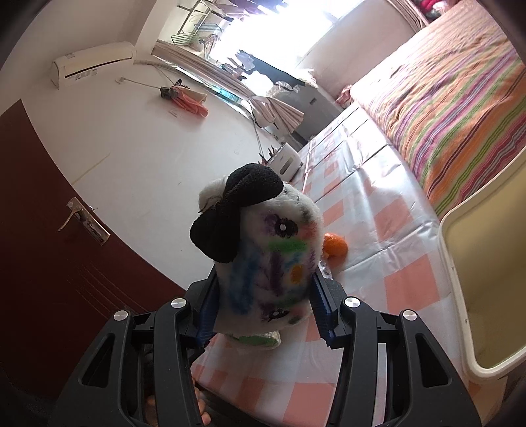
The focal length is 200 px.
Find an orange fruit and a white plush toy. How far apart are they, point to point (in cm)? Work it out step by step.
Orange fruit: pixel (335, 245), depth ≈ 27.8 cm
White plush toy: pixel (260, 230), depth ≈ 9.2 cm
Difference in the image plane ≈ 11.1 cm
Depth difference = 27.8 - 9.2 = 18.6 cm
Straight-line distance = √(difference in the image plane² + depth difference²) = √(11.1² + 18.6²) = 21.7 cm
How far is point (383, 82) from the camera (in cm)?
62.8
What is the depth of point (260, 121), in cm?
173.6
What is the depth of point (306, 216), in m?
0.10
